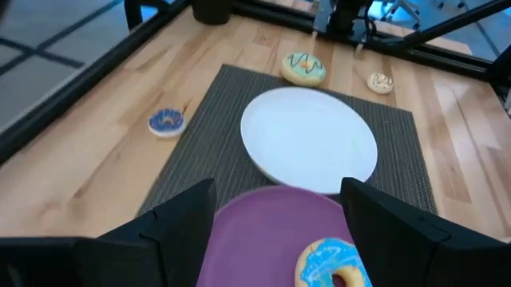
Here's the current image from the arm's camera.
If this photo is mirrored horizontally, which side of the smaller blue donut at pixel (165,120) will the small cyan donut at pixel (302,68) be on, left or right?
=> Left
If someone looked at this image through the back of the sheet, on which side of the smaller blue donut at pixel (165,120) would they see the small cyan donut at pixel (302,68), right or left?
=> Left
